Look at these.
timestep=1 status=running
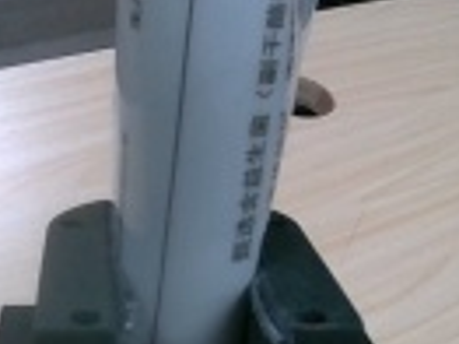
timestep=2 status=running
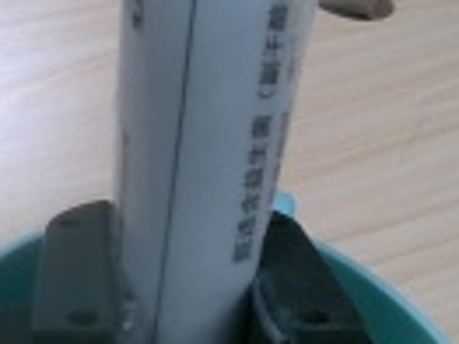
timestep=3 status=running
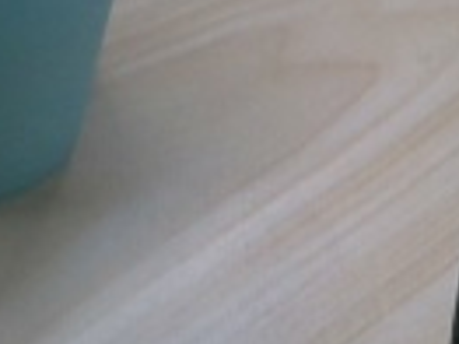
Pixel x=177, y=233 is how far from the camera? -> 6.0 inches.
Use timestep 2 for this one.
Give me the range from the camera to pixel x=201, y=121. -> 3.0 inches.
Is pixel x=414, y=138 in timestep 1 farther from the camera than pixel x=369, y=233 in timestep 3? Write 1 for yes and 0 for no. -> 1
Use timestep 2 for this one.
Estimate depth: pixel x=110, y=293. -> 3.3 inches.
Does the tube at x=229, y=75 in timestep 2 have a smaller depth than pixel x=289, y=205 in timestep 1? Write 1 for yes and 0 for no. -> 1
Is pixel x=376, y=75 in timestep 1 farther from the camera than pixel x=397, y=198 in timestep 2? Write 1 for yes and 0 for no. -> 1
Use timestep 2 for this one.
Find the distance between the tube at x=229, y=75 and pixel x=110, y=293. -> 1.1 inches.
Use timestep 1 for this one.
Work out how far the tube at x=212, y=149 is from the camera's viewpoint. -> 3.1 inches.
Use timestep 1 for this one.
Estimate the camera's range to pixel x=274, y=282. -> 3.4 inches.
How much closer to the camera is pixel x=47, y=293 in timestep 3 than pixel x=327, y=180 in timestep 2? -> 6.9 inches.
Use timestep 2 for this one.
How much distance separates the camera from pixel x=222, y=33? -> 2.9 inches.
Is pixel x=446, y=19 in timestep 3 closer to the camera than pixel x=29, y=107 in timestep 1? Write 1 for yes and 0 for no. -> 1
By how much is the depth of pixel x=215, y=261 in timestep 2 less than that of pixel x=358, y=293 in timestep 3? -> 2.8 inches.
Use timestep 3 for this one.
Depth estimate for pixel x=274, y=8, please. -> 7.9 inches.
